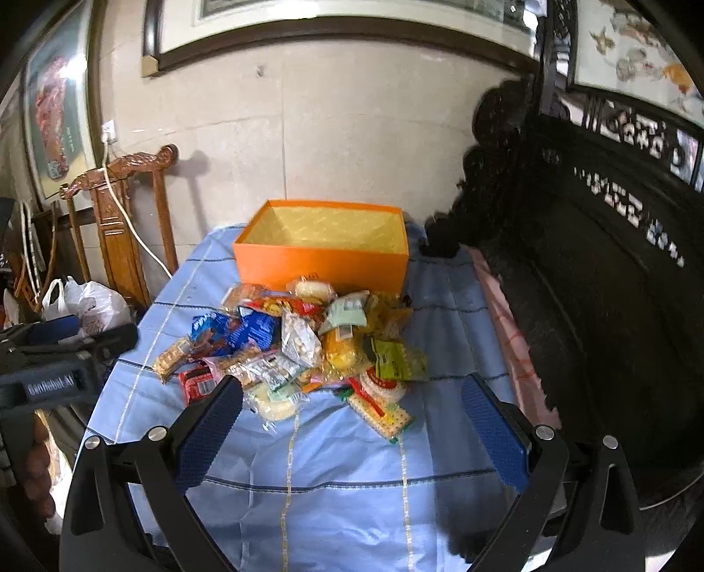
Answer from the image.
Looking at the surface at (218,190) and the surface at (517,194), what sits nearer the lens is the surface at (517,194).
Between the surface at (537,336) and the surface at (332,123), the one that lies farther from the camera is the surface at (332,123).
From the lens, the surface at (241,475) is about 29.5cm away.
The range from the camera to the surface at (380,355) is 42.5cm.
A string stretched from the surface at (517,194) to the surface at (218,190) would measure 80.9cm.
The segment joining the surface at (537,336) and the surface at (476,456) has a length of 23.6cm.
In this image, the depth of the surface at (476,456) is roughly 33.0cm.
